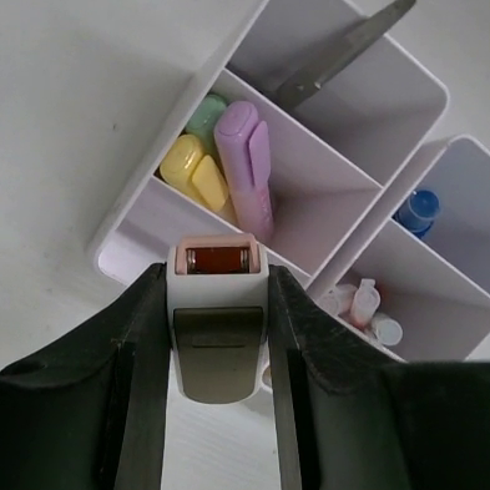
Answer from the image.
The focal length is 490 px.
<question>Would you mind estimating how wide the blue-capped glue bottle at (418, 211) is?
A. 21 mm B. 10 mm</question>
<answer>A</answer>
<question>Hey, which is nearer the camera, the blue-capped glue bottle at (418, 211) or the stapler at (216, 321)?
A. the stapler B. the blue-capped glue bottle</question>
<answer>A</answer>
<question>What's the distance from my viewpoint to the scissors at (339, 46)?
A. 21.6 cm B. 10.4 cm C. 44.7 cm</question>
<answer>A</answer>
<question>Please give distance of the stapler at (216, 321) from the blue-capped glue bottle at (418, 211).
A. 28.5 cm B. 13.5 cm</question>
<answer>B</answer>
